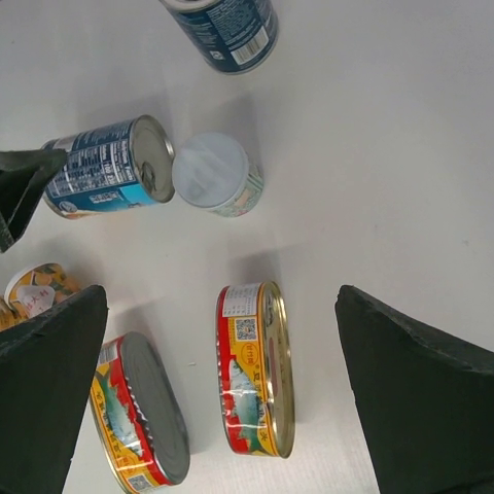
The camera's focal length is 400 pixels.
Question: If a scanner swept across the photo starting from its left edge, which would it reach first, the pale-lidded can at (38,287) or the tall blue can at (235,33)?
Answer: the pale-lidded can

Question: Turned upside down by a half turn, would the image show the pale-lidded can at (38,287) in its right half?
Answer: yes

